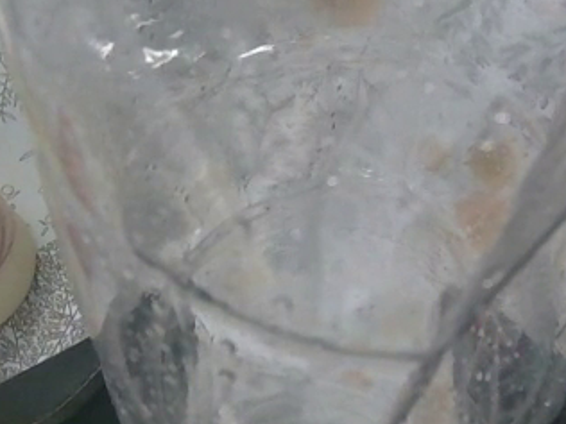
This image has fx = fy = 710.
Camera-wise, the spot at (x=15, y=306) or the spot at (x=56, y=412), which is closer?
It's the spot at (x=56, y=412).

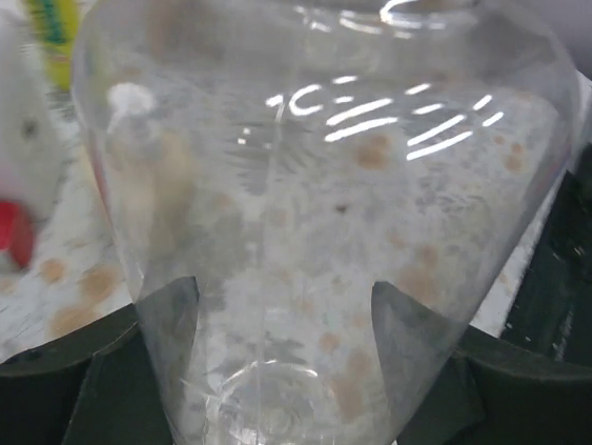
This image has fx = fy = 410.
Camera-wise, the spot at (x=588, y=176) or the spot at (x=9, y=148), which is closer?
It's the spot at (x=9, y=148).

